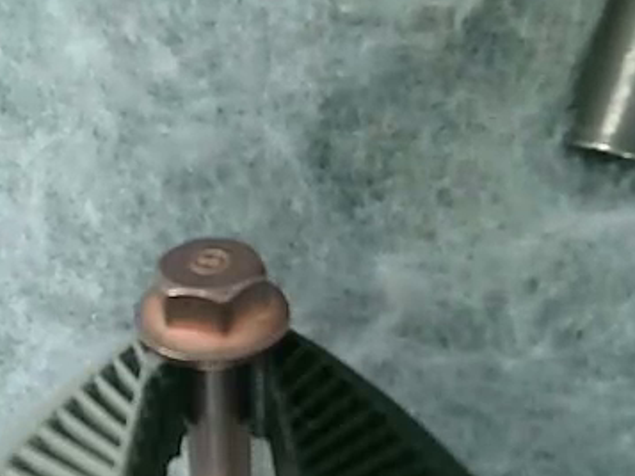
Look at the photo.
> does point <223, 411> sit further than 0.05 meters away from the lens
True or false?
True.
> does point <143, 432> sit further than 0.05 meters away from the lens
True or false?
True.
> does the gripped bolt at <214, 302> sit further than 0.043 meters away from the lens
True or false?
True.
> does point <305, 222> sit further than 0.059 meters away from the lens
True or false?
True.
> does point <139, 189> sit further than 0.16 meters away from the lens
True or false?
False.
